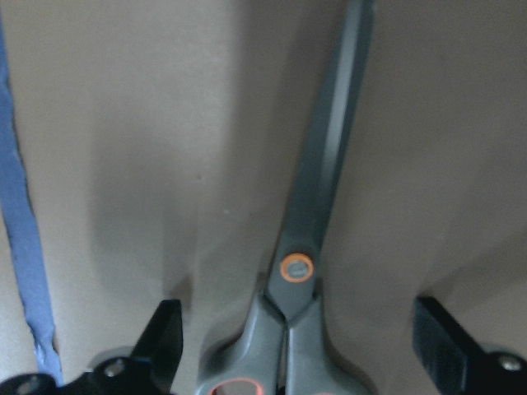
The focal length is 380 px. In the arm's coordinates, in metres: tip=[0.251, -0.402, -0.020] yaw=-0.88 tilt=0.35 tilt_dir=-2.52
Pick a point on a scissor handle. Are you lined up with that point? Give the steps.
Scissor handle: pixel (249, 361)
Spot straight below the gripper: (295, 335)
Offset right in the image ≈ -0.018 m
Offset up in the image ≈ 0.003 m
Image right, in the arm's axes = (cos(yaw), sin(yaw)) = (cos(-0.88), sin(-0.88)) = (0.637, -0.771)
Image up, in the arm's axes = (-sin(yaw), cos(yaw)) = (0.771, 0.637)
Move = offset right × image right + offset up × image up = -0.018 × (0.637, -0.771) + 0.003 × (0.771, 0.637) = (-0.009, 0.016) m
New position = tip + move = (0.251, -0.402) + (-0.009, 0.016) = (0.242, -0.386) m
Distance to move = √((-0.009)² + 0.016²) = 0.018 m
Lined up (within 0.02 m)? 0.018 < 0.02, so yes
